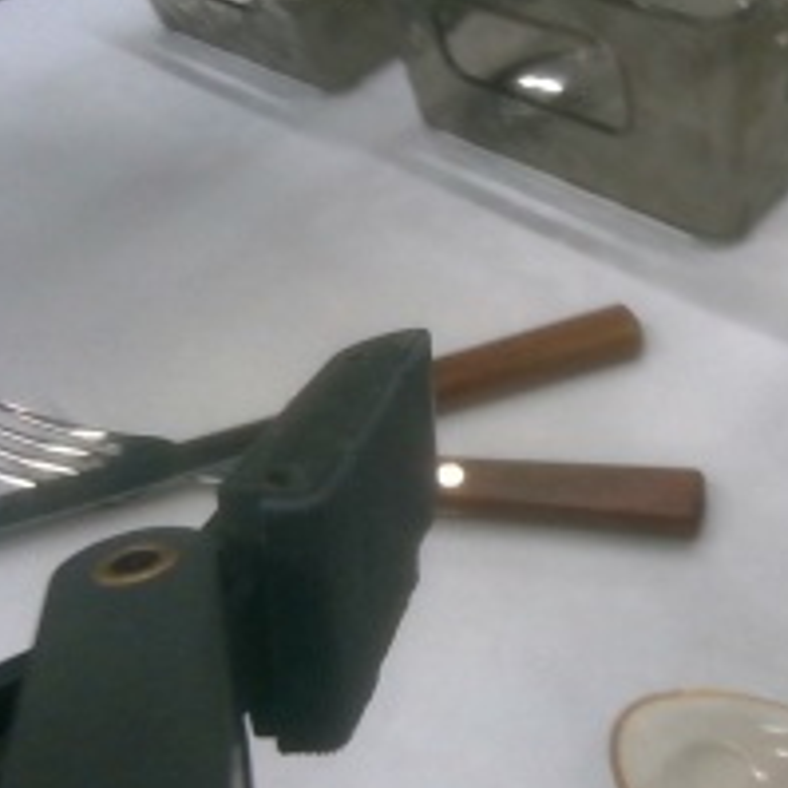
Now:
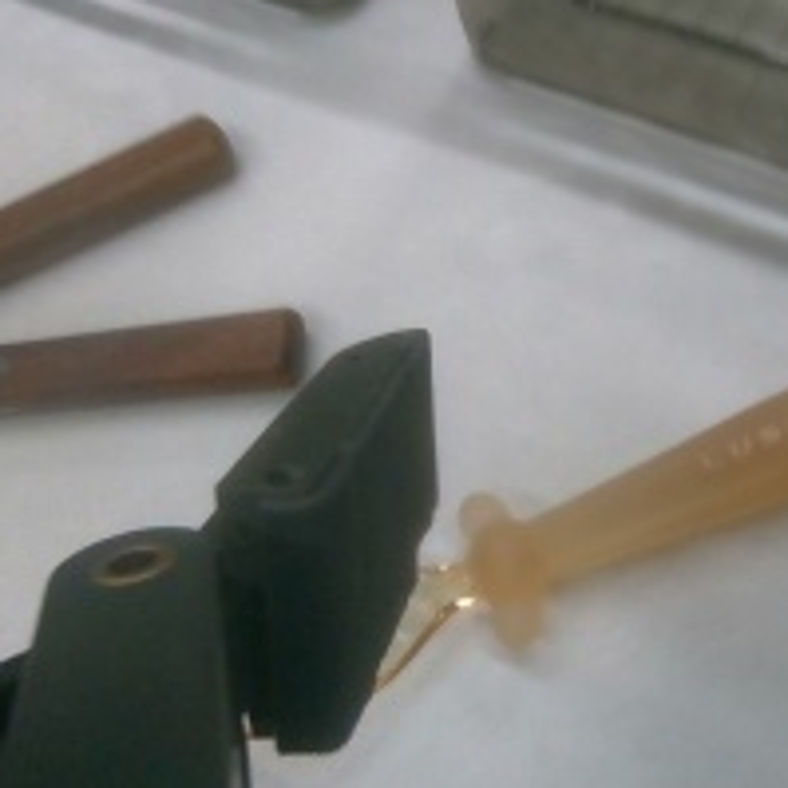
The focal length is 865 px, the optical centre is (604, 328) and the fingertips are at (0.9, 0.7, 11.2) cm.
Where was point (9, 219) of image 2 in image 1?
[471, 360]
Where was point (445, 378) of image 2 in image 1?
out of view
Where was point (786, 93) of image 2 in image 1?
out of view
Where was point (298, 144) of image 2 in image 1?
[692, 339]
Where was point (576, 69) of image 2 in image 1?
out of view
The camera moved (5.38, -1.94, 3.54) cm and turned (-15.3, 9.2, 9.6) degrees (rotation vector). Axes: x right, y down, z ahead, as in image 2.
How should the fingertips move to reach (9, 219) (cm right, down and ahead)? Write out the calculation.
Same point in image 1: (471, 360)
Lens distortion: small
Without the rotation = (471, 360) rotated by (15.3, -9.2, -9.6) degrees = (307, 158)
Disparity in x = 307 - 9 = 298 px
Pixels from centre = 307 - 604 = -297 px
Depth = (focal length * move right - pixels from centre * move ahead) / disparity = (865 * 5.38 - (-297) * 3.54) / 298 = (4653.7 - (-1051.38)) / 298 = 5705.08 / 298 = 19.1 cm
Right of the camera: about -13.3 cm
Down from the camera: about -2.4 cm
From the fingertips = (right, down, depth) - fingertips = (-13.3, -2.4, 19.1) - (0.9, 0.7, 11.2) = (-14.2, -3.1, 7.9) cm
Is that point where the fingertips would close? no
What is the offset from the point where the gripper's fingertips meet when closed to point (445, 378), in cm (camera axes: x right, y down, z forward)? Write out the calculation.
Same point in image 1: out of view, so can't triangulate
Depth: about 17.4 cm
Right of the camera = (x - centre x) * depth / focal length = (445 - 604) * 17.4 / 865 = -3.2 cm
Down from the camera = (y - centre y) * depth / focal length = (378 - 328) * 17.4 / 865 = 1.0 cm
From the fingertips = (right, down, depth) - fingertips = (-3.2, 1.0, 17.4) - (0.9, 0.7, 11.2) = (-4.1, 0.3, 6.2) cm
Is that point where the fingertips would close? no
